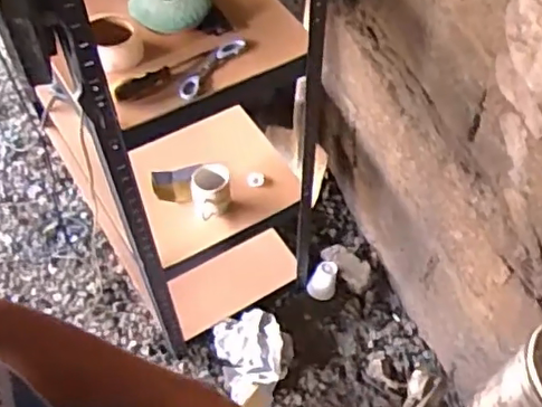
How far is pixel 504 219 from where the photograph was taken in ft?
3.625

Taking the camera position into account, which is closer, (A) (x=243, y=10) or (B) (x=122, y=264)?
(A) (x=243, y=10)

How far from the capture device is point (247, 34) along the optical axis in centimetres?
108.2

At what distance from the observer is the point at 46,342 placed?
21.08 inches

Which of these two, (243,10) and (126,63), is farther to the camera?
(243,10)

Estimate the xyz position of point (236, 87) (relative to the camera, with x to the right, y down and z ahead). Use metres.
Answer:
(-0.055, -0.188, 1.022)

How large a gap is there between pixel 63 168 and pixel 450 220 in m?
1.267

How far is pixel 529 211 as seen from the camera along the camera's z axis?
1.032 metres

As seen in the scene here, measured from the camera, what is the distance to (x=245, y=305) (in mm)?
1616

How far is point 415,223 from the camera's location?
1.483 meters

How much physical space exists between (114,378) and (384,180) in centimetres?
113.7

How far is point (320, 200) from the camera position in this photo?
6.209 feet

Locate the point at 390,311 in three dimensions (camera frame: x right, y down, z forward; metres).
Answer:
(0.341, 0.307, 1.746)

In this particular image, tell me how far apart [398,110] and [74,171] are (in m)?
1.096

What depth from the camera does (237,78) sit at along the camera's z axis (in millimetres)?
1009

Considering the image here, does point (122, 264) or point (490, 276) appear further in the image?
point (122, 264)

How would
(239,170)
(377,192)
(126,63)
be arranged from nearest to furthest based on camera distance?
1. (126,63)
2. (239,170)
3. (377,192)

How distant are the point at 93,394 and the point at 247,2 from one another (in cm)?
86.8

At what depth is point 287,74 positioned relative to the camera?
1060 mm

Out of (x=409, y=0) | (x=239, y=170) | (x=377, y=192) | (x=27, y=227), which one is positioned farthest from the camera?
(x=27, y=227)

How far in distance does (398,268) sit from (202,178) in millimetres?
668

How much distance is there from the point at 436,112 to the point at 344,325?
69.0 cm

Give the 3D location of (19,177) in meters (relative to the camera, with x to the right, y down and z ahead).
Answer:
(-0.778, -0.081, 2.011)
